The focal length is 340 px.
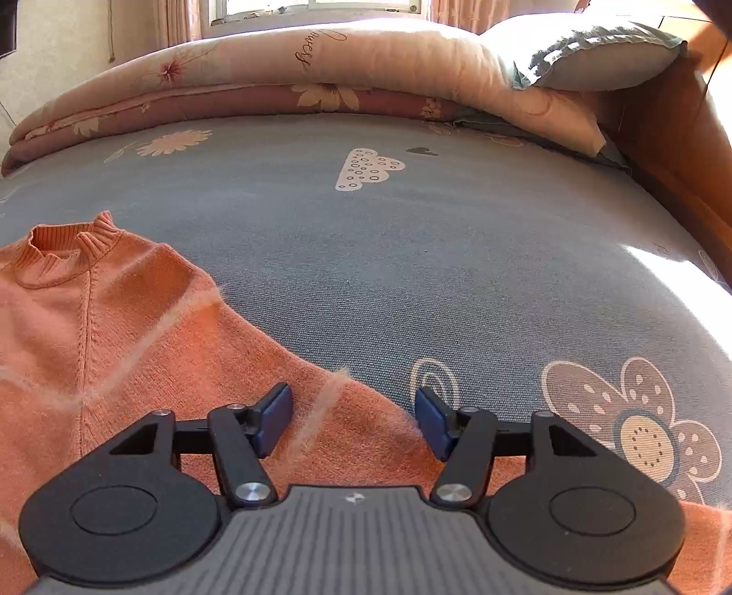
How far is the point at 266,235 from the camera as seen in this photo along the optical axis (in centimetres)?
25.6

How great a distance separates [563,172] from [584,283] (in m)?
0.302

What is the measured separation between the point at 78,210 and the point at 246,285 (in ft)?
1.101

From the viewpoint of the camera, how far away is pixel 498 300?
0.213 meters

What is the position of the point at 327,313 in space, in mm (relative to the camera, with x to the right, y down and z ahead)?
(-16, -1, 200)

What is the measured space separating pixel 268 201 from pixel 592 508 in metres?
0.318

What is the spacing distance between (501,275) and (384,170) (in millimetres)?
194

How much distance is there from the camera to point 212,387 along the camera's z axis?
0.508 feet

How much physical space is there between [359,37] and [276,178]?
395mm

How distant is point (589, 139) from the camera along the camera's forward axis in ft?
1.489

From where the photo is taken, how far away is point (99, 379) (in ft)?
0.477

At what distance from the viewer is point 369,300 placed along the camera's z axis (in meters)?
0.209

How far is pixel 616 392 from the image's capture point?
0.527ft

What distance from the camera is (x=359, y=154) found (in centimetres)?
39.6

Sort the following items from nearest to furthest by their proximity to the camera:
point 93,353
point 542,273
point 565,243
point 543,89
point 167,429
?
point 167,429 → point 93,353 → point 542,273 → point 565,243 → point 543,89

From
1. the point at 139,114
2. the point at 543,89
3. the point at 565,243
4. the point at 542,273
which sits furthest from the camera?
the point at 139,114

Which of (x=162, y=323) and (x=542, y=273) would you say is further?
(x=542, y=273)

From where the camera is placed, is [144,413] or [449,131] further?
[449,131]

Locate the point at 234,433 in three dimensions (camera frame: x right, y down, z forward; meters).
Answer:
(-0.030, 0.030, 0.079)

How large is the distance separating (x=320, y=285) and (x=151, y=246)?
14.7cm

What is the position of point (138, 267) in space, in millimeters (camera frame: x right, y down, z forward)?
(-154, -34, 207)

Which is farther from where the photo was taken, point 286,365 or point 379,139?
point 379,139

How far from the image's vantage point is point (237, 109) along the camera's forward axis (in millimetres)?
611
